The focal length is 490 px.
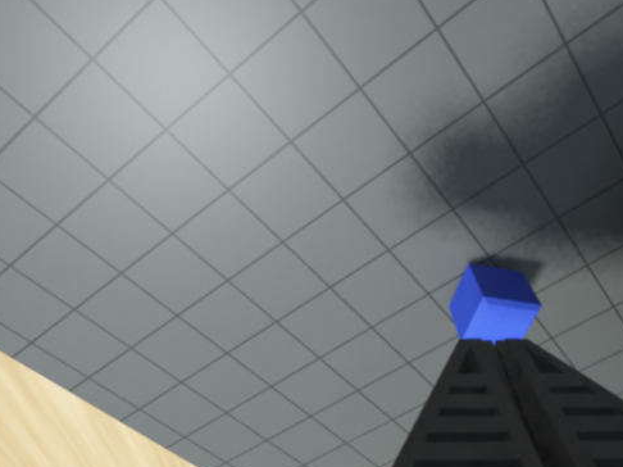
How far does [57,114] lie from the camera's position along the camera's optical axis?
12.1cm

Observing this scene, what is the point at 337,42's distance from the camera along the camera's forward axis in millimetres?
111

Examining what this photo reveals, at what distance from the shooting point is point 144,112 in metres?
0.12

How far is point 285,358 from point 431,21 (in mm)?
115

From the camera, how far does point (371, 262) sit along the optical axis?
146mm

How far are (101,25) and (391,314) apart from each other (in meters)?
0.11

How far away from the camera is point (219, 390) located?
17.7 cm

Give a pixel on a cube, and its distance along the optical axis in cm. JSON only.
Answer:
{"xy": [494, 304], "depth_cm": 13.2}

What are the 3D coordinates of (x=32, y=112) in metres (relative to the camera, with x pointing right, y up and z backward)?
(-0.068, 0.029, -0.121)

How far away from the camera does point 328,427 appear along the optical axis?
18.9cm

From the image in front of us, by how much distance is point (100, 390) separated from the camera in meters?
0.18

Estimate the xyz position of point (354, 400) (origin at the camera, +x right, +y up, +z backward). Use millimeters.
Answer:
(16, -62, -181)

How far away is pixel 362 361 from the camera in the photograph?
6.66 inches
